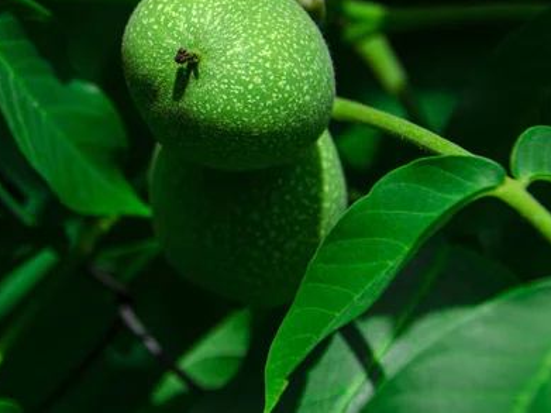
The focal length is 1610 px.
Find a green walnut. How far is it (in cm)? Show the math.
Position in the image: (228, 69)
Endpoints: (135, 10), (322, 131)
Size in the image = sqrt((322 - 135)**2 + (131 - 10)**2) = 223 px
Physical size ~ 4.4 cm
Distance = focal length * physical size / size in the image = 1610 * 4.4 / 223 = 31.8 cm
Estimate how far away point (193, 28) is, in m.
0.321
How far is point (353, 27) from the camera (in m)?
0.410
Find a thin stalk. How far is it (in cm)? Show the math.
Position in the image: (395, 127)
Endpoints: (334, 105), (471, 155)
Size in the image = sqrt((471 - 334)**2 + (155 - 105)**2) = 146 px
Physical size ~ 3.0 cm
Distance = focal length * physical size / size in the image = 1610 * 3.0 / 146 = 33.1 cm
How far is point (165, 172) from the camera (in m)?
0.349
